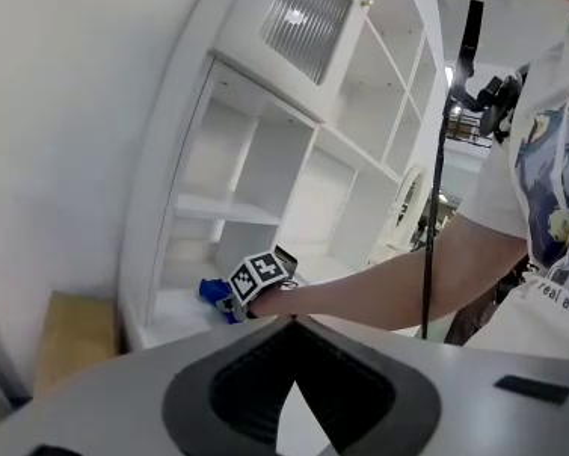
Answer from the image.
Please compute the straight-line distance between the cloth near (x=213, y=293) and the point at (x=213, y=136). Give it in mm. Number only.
400
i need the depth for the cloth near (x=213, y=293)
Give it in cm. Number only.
52.4
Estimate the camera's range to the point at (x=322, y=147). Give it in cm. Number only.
78.9
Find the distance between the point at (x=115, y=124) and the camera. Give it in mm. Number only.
413
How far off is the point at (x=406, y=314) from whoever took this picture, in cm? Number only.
28.3
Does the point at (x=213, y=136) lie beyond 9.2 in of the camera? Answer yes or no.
yes
